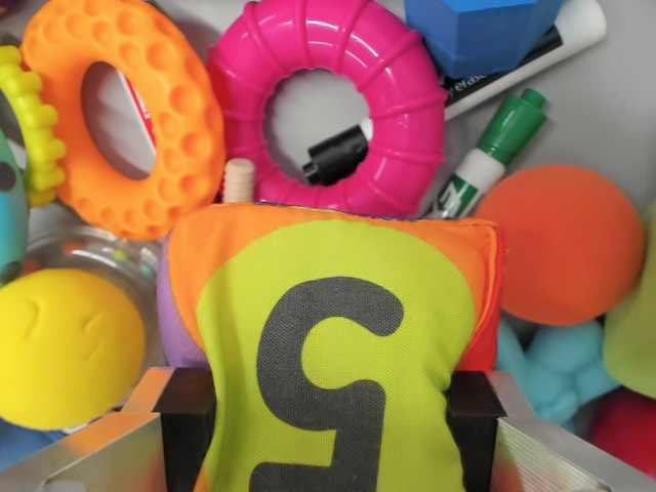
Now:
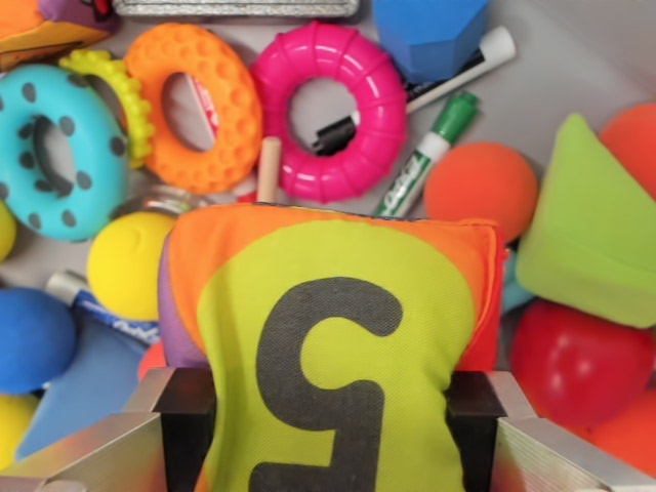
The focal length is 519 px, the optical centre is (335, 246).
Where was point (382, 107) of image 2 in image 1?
[408, 112]
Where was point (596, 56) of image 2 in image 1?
out of view
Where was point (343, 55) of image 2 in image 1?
[349, 35]
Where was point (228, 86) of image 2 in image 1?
[166, 82]
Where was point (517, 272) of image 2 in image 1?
[608, 359]
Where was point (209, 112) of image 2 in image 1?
[148, 121]
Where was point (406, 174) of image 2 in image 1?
[440, 211]
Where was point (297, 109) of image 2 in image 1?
[282, 116]
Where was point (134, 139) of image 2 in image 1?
[35, 163]
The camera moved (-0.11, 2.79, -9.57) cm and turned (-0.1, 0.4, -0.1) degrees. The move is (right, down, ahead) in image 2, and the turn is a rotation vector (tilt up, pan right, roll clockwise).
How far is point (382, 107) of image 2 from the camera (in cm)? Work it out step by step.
In image 1: (408, 112)
Lens distortion: small
With the camera's turn undone = (408, 112) rotated by (0.1, -0.4, 0.1) degrees = (405, 111)
Parallax in x = 405 - 382 = 23 px
Pixels from centre = 405 - 335 = 70 px
Depth = (focal length * move right - pixels from centre * move ahead) / parallax = (519 * (-0.11) - 70 * (-9.57)) / 23 = (-57.09 - (-669.9)) / 23 = 612.81 / 23 = 26.6 cm
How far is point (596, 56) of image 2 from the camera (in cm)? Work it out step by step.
In image 1: out of view, so can't triangulate
Estimated depth ≈ 29.2 cm
